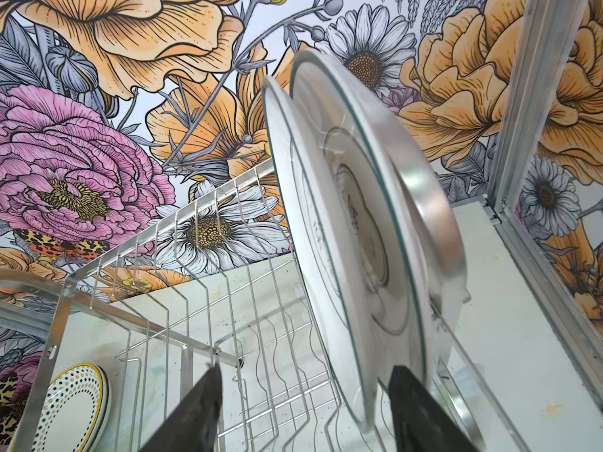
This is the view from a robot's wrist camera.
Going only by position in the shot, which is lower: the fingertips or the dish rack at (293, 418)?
the dish rack at (293, 418)

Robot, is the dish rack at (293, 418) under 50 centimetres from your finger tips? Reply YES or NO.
YES

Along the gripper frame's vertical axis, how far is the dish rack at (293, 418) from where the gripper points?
36.5 centimetres down

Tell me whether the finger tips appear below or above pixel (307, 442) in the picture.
above

